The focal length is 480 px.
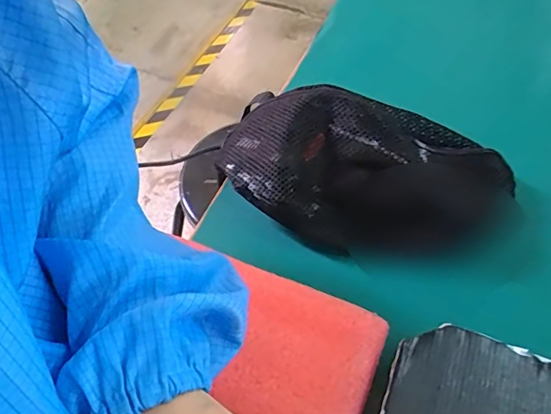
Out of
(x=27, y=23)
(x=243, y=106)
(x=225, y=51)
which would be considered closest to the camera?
(x=27, y=23)

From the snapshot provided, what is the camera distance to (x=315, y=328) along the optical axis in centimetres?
36.0

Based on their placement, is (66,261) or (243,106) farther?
(243,106)

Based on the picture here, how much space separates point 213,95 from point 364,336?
1.387 metres

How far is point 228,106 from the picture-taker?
161.1cm

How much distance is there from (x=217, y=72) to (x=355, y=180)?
149.0 centimetres

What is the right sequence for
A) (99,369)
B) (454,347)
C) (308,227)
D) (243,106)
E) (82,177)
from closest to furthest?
(99,369), (82,177), (454,347), (308,227), (243,106)

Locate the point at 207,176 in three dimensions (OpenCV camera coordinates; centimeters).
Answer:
(-12.2, -5.5, 86.5)

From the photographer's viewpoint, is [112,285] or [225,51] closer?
[112,285]

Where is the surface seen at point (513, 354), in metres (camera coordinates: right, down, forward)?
(0.168, 0.104, 0.340)

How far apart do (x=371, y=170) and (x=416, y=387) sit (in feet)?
0.594

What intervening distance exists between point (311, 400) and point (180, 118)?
1.410 metres

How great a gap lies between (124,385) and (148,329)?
0.028m

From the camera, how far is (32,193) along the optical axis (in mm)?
222

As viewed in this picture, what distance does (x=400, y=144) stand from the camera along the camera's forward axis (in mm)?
414

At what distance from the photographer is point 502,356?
33.9 cm

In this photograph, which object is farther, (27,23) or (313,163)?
(313,163)

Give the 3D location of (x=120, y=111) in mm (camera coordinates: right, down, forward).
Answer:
(-106, -65, 330)

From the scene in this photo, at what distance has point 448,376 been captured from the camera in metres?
0.330

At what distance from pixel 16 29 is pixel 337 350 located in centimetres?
27.9

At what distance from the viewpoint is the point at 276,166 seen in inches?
16.47

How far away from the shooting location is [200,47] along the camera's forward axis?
5.899ft

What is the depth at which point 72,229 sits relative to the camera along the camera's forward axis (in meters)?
0.288
